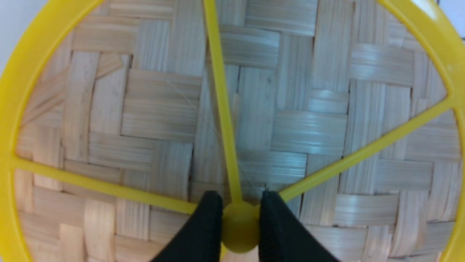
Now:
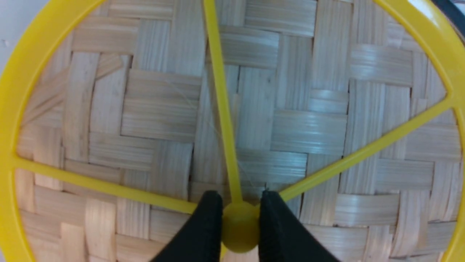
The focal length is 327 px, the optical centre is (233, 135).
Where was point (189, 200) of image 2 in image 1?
moved
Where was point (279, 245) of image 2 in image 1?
on the gripper
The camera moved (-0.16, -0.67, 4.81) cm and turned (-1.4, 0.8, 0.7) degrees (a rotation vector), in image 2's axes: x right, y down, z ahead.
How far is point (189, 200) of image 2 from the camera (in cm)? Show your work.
In image 1: it moved, so can't triangulate
Depth by eye: about 12.3 cm
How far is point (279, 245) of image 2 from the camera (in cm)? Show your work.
In image 1: it moves with the camera, so can't triangulate
Depth by eye: about 8.2 cm
